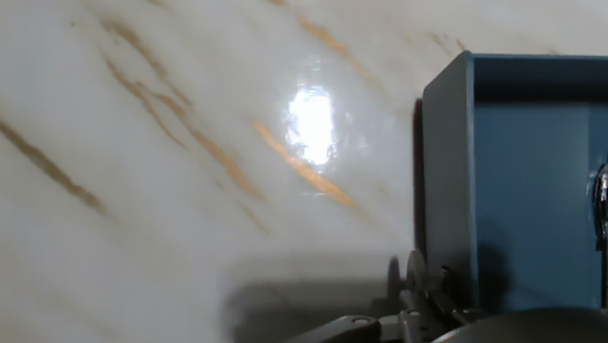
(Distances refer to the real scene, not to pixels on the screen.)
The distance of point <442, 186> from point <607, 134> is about 10.7 cm.
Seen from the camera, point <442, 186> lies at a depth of 21.1 cm.
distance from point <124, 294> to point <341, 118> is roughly 13.8 cm
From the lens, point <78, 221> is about 26.3 cm away.
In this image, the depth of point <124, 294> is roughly 26.1 cm.
